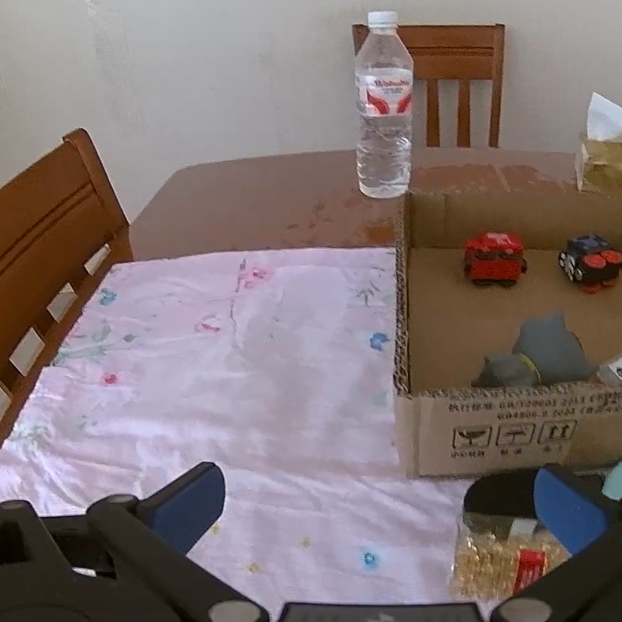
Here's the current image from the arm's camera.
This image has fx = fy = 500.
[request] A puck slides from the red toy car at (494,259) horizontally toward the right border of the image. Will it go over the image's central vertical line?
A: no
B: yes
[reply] A
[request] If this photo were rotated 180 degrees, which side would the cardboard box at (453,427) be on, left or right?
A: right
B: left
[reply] B
